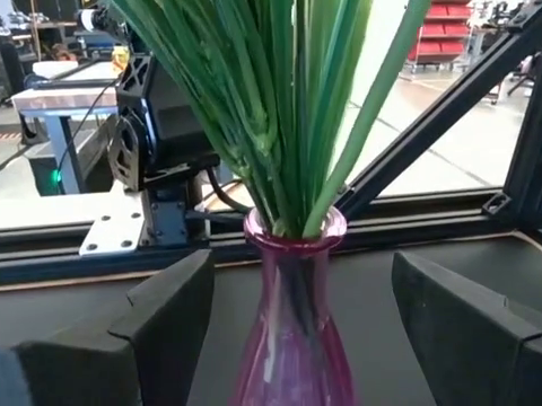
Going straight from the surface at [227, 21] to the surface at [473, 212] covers 38.2cm.
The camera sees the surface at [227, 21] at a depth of 8.5cm.
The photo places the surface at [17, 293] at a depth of 30.2cm.
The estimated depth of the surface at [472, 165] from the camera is 277.4cm.
